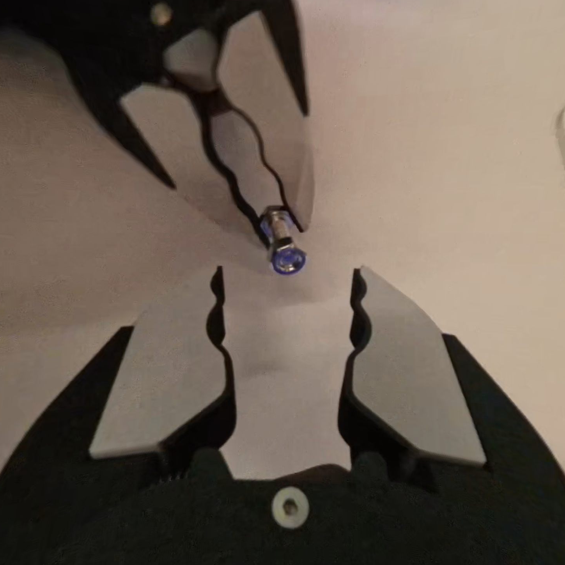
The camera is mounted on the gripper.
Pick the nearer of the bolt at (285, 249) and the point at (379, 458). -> The point at (379, 458).
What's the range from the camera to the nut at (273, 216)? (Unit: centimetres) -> 16.4 centimetres.
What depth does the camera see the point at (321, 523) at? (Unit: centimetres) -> 4.6 centimetres.
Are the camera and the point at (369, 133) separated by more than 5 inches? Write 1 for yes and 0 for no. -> 1
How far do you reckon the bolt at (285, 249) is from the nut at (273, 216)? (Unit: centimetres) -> 3.0 centimetres.
